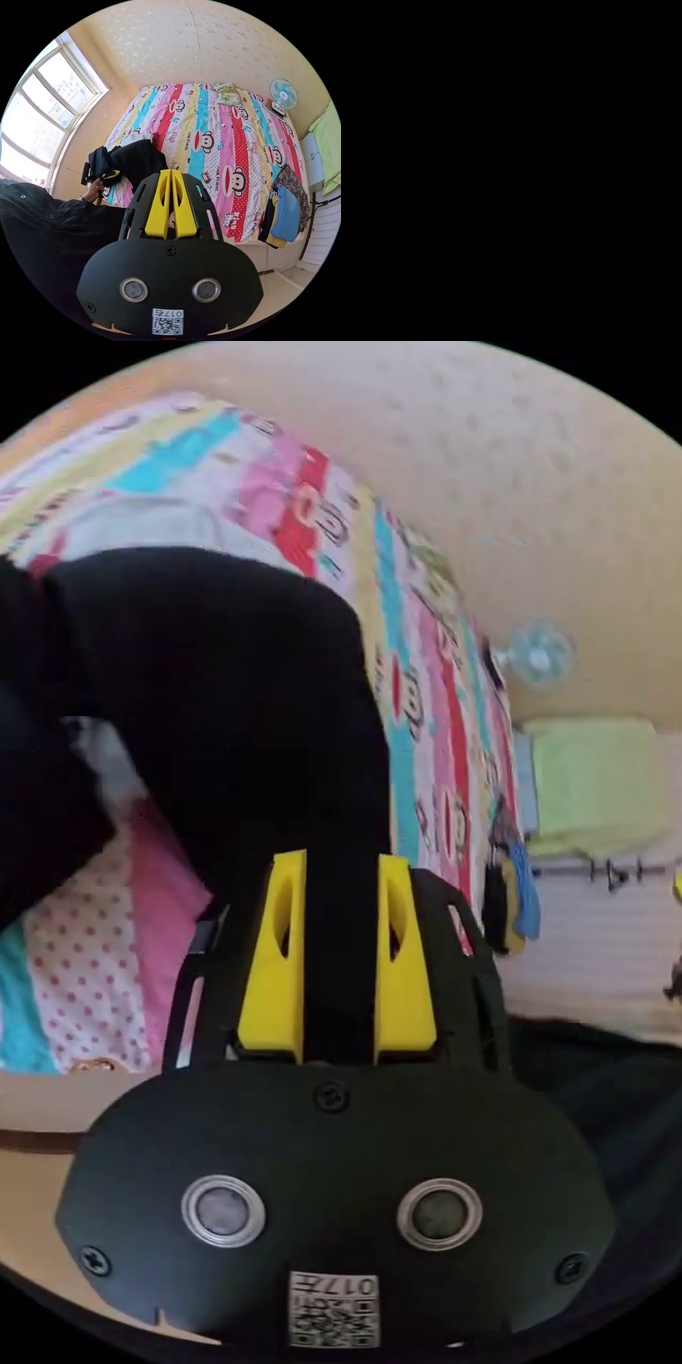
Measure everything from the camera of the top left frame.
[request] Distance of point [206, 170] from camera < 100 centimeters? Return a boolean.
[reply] true
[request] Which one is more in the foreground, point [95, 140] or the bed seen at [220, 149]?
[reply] The bed seen at [220, 149] is closer.
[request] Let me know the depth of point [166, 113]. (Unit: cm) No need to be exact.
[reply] Looks like 84 centimeters.
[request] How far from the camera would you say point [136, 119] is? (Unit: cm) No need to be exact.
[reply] It's roughly 91 centimeters from the lens.
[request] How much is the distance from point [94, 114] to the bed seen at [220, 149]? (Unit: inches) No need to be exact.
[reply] Somewhere around 63 inches.
